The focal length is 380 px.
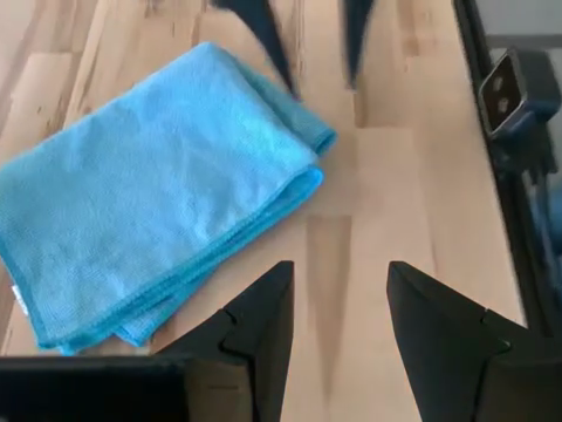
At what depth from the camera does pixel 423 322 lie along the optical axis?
79 millimetres

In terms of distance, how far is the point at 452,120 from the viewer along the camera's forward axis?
0.912ft

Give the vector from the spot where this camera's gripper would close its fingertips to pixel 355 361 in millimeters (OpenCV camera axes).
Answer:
(25, 69, 112)

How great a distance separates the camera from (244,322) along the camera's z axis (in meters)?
0.07

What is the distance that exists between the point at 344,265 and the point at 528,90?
0.517 ft

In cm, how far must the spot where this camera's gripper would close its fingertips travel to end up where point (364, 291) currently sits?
13.4

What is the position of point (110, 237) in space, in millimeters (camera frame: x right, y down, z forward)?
(-104, 16, 243)

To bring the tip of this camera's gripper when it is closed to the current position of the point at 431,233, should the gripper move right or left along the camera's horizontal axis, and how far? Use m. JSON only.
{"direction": "right", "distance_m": 0.081}

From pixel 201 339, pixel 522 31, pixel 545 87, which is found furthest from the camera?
pixel 522 31

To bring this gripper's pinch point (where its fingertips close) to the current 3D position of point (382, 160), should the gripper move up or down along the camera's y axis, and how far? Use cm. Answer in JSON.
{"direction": "up", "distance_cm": 5.7}

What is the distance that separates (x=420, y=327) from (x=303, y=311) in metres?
0.16

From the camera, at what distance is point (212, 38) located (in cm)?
32.5

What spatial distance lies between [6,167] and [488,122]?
329 mm

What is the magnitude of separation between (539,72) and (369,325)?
7.54 inches

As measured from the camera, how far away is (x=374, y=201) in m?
0.26

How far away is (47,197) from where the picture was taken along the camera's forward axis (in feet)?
0.83

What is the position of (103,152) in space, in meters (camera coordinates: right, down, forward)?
(-0.117, -0.038, 0.262)

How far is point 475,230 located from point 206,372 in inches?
9.71

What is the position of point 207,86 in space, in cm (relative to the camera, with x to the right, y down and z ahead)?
(-4.9, -8.5, 26.5)

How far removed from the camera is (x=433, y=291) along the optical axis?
8.1cm

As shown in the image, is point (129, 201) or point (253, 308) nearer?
point (253, 308)

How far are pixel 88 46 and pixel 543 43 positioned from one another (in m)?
1.58

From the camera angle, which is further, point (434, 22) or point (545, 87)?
point (434, 22)

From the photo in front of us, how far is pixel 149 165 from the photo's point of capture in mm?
257

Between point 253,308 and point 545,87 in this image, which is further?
point 545,87

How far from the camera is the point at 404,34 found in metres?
0.31

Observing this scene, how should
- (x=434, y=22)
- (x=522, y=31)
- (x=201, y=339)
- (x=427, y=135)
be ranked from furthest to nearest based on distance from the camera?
(x=522, y=31), (x=434, y=22), (x=427, y=135), (x=201, y=339)
